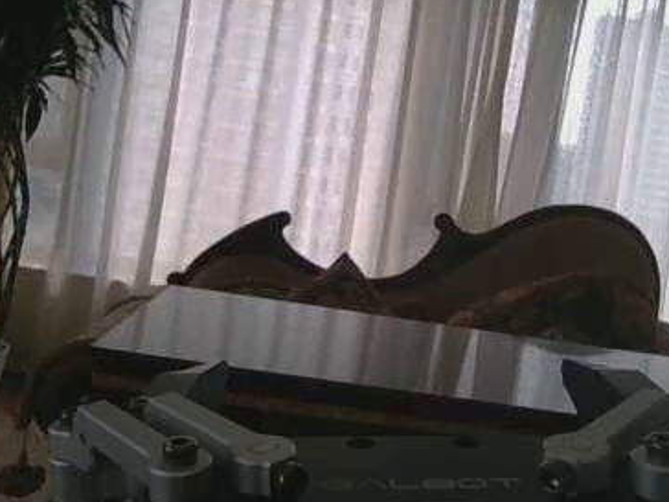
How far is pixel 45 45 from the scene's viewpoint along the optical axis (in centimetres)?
220.1

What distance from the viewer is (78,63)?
90.96 inches

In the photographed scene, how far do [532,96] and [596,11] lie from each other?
0.46 m

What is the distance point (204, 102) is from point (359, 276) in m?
1.19

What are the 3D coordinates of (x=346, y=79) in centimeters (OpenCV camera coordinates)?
(5.1, -71.3, 298.2)

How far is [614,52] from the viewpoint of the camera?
3.04 metres

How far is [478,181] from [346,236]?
60.7 cm

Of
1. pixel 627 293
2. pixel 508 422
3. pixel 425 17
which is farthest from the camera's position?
pixel 425 17

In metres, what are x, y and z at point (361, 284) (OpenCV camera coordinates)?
(0.082, 0.098, 2.192)

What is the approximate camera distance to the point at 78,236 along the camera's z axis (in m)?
3.02

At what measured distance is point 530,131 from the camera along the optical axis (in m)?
3.06

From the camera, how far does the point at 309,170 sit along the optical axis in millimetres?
3017

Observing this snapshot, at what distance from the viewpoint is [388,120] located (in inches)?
118.36

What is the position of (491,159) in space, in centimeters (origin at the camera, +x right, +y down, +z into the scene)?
(66.6, -39.0, 303.2)

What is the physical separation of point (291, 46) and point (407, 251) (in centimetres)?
97.8

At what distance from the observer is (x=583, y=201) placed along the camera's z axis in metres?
3.02

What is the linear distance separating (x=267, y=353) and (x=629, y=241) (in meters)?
1.93

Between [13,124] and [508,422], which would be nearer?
[508,422]

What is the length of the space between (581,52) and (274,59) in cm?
131.3

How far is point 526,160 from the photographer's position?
306.8cm

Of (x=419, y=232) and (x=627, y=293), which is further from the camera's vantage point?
(x=419, y=232)

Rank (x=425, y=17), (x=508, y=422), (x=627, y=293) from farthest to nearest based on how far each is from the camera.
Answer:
1. (x=425, y=17)
2. (x=627, y=293)
3. (x=508, y=422)

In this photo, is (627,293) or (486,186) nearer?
(627,293)
